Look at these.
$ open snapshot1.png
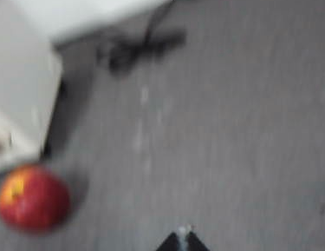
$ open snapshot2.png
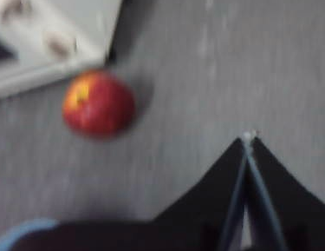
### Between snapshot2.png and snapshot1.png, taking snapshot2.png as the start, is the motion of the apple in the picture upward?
no

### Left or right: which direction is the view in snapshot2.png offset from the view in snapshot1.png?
left

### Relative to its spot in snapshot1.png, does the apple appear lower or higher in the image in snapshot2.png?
higher

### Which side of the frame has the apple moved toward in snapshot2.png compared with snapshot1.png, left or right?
right

